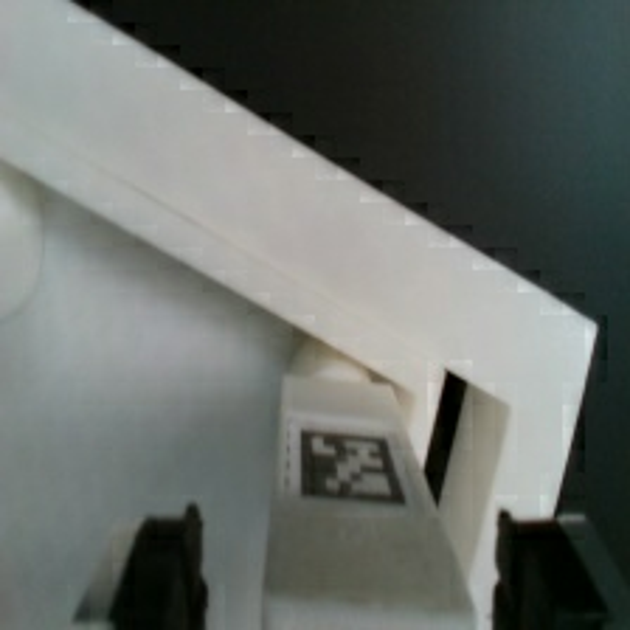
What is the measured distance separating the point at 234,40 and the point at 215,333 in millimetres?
53

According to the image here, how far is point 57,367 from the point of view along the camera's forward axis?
14.8 cm

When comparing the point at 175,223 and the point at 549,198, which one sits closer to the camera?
the point at 175,223

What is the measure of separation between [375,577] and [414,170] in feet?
0.329

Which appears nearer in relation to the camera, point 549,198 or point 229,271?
point 229,271

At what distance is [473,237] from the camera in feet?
0.496

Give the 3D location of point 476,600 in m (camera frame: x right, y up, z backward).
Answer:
(0.048, -0.050, -0.137)

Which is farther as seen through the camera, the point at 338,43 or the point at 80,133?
the point at 338,43

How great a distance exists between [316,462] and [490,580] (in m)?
0.077

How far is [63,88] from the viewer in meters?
0.113

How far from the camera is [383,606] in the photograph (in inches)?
2.70

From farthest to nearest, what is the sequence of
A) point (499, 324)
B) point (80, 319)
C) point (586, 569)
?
1. point (80, 319)
2. point (499, 324)
3. point (586, 569)

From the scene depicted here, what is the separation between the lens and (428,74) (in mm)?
144

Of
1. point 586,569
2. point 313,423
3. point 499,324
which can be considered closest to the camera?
point 586,569

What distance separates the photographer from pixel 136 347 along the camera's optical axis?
0.148m

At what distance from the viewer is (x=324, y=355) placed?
0.451ft

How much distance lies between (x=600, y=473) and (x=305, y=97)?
5.19 inches

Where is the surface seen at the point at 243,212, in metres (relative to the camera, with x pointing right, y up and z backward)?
(-0.020, 0.015, -0.119)

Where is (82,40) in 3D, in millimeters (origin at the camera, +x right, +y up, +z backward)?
(-59, 38, -112)

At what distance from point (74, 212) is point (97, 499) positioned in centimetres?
5.5

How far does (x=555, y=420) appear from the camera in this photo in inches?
5.12

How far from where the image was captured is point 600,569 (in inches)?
2.91
